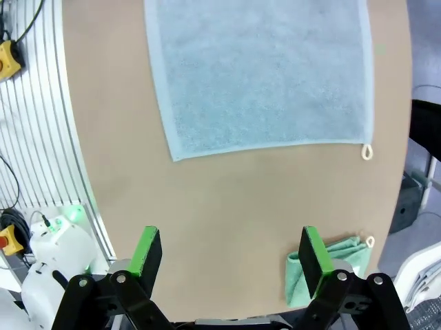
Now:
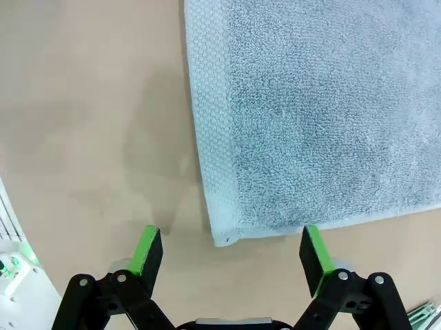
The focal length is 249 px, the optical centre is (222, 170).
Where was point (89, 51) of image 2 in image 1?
[122, 91]
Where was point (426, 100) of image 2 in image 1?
[260, 89]
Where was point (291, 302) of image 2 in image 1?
[219, 203]
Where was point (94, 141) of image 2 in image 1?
[125, 122]
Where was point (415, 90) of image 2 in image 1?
[250, 86]
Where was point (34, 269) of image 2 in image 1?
[72, 226]
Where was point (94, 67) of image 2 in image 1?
[124, 96]
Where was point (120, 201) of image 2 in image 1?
[134, 146]
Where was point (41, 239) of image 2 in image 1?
[96, 171]
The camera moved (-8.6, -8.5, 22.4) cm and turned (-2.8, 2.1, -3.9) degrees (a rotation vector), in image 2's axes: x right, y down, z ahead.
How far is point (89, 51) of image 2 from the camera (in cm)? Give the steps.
Same point in image 1: (122, 91)
Lens distortion: too large to triangulate
Estimated depth ≈ 10.4 cm
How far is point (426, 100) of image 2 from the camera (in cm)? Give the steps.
Same point in image 1: (260, 89)
Lens distortion: too large to triangulate
Estimated depth ≈ 12.2 cm
